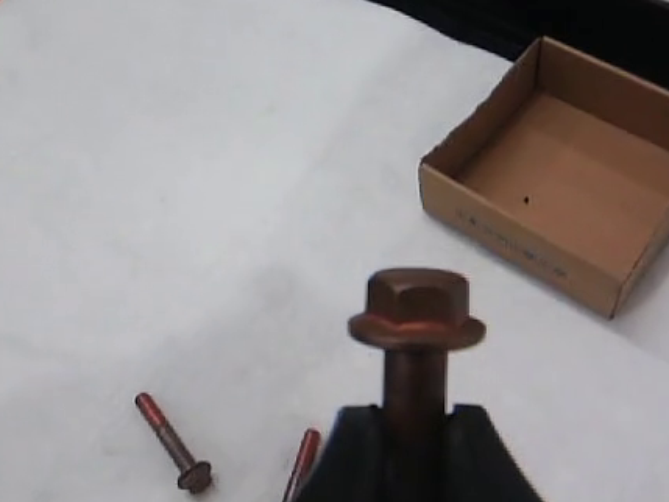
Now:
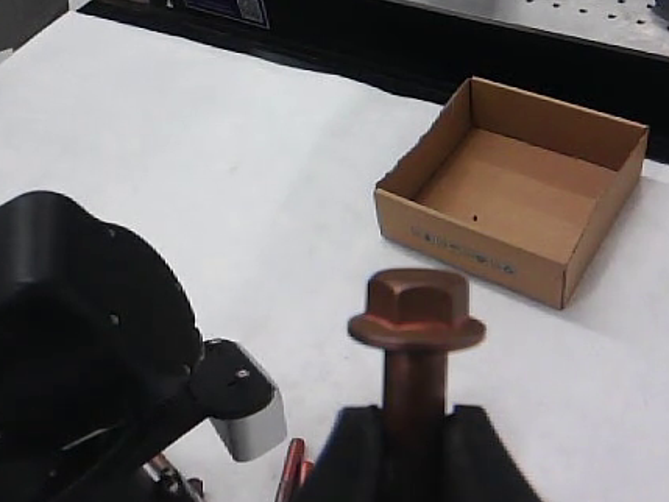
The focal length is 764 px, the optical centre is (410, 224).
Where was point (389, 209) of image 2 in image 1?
[432, 186]
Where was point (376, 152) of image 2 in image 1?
[427, 107]
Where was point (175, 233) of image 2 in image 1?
[202, 176]
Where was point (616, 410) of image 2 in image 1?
[658, 446]
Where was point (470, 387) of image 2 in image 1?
[501, 397]
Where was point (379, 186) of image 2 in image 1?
[425, 160]
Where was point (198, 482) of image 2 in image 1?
[207, 465]
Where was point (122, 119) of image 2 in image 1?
[155, 34]
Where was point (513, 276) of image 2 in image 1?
[564, 279]
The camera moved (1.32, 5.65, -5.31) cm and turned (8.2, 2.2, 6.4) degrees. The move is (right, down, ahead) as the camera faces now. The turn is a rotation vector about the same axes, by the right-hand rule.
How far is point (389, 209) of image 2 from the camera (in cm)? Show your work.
Match in image 1: (432, 186)
Lens distortion: small
With the camera's turn undone = (432, 186) rotated by (-8.2, -2.2, -6.4) degrees = (404, 295)
Shift in y = 295 − 209 = 86 px
Pixels from centre = 295 − 224 = 71 px
Depth = (focal length × move down − pixels from centre × move ahead) / shift = (764 × 5.65 − 71 × (-5.31)) / 86 = (4316.6 − (-377.01)) / 86 = 4693.61 / 86 = 54.6 cm
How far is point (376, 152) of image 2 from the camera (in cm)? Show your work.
Match in image 1: (427, 107)
Lens distortion: small
With the camera's turn undone = (427, 107) rotated by (-8.2, -2.2, -6.4) degrees = (391, 218)
Shift in y = 218 − 152 = 66 px
Pixels from centre = 218 − 224 = -6 px
Depth = (focal length × move down − pixels from centre × move ahead) / shift = (764 × 5.65 − (-6) × (-5.31)) / 66 = (4316.6 − 31.86) / 66 = 4284.74 / 66 = 64.9 cm
